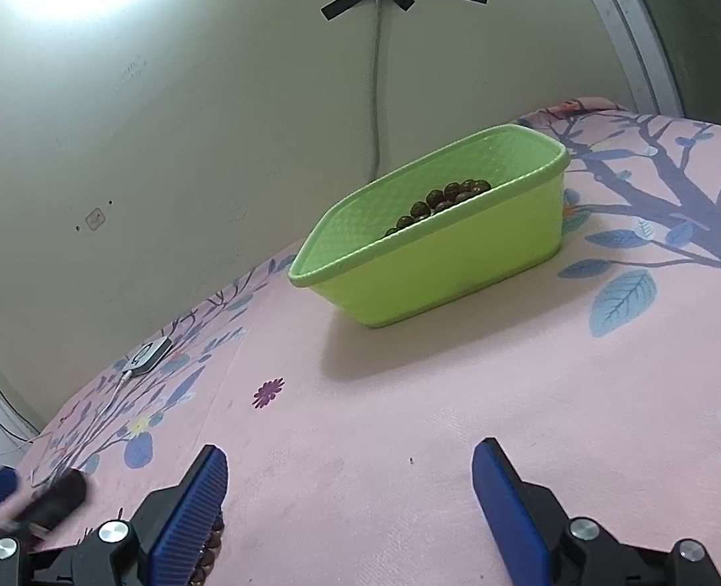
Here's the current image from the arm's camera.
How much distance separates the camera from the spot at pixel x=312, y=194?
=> 19.9 inches.
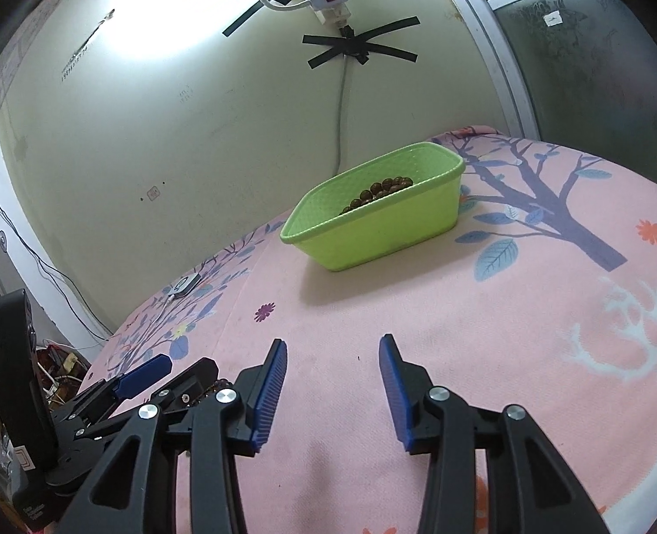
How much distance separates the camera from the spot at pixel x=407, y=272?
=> 7.7 inches.
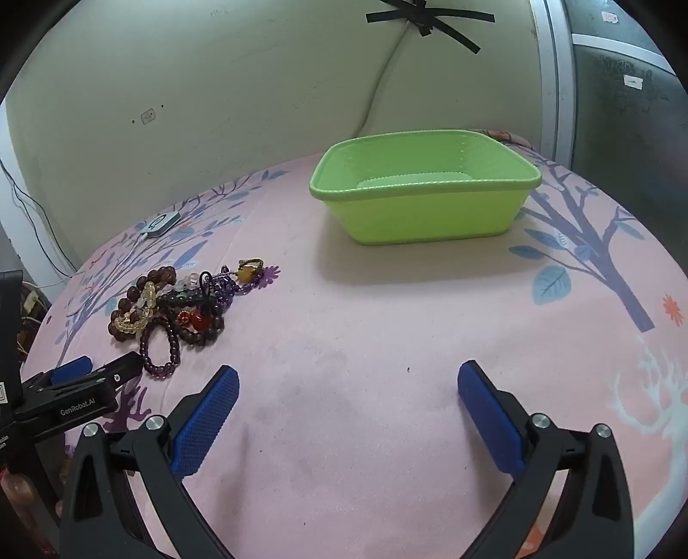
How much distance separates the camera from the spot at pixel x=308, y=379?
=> 5.1 inches.
